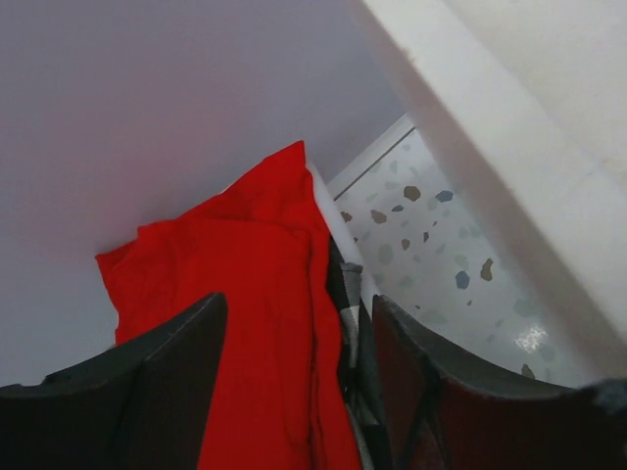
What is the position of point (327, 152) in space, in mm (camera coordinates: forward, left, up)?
(403, -8, 91)

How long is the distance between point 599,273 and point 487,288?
0.250 meters

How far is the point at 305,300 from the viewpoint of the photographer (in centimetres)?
27.3

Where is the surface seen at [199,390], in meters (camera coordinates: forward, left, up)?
(0.110, 0.035, -0.044)

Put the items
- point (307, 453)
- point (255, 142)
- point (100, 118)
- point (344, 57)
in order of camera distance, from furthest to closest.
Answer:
point (255, 142), point (344, 57), point (100, 118), point (307, 453)

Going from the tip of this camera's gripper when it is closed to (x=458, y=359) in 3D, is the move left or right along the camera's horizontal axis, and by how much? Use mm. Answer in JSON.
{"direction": "right", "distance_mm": 39}

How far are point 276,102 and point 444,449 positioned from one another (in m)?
0.313

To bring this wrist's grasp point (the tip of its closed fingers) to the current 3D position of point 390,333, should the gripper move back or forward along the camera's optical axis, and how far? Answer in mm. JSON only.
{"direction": "back", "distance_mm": 38}

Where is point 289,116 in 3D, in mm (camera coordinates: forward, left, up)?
(348, 28, 112)

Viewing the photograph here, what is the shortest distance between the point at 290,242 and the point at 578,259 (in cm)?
23.0

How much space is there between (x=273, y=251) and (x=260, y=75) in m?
0.141

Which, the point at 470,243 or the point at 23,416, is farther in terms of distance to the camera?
the point at 470,243

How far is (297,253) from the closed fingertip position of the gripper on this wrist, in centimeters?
14.8

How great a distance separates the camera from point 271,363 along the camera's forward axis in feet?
0.877

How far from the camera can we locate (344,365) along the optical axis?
241mm

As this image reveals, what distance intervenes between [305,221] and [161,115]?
0.452 feet

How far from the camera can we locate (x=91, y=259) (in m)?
0.370

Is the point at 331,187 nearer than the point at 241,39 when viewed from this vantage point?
No

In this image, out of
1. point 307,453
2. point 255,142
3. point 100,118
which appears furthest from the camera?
point 255,142

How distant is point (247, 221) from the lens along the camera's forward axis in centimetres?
33.7

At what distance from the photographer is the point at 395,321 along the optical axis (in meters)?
0.109

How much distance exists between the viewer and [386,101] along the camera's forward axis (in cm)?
39.2

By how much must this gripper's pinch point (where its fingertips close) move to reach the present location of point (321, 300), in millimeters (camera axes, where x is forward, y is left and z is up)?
(117, -10, -18)

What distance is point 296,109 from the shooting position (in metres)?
0.346

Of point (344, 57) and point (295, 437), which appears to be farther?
point (344, 57)

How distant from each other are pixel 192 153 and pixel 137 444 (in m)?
0.293

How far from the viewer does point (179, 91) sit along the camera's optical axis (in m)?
0.285
